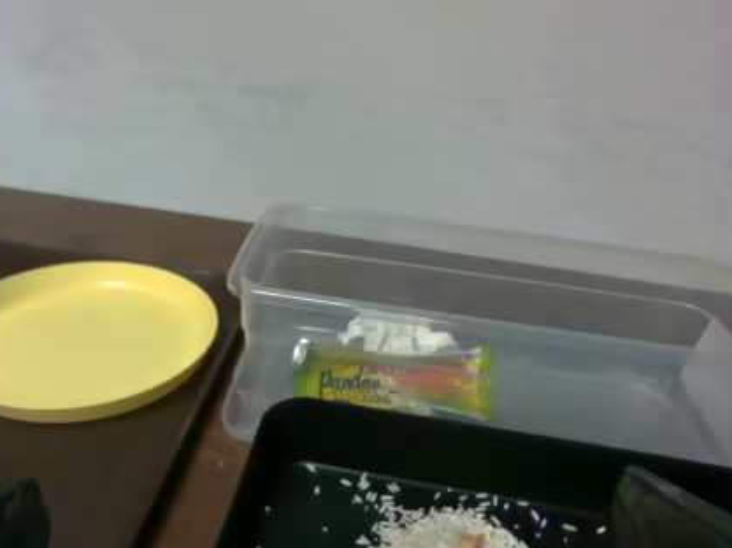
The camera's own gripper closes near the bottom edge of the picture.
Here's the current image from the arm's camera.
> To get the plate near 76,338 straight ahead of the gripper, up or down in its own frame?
down
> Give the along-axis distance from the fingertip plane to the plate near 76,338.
28.6 centimetres
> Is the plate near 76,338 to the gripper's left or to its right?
left
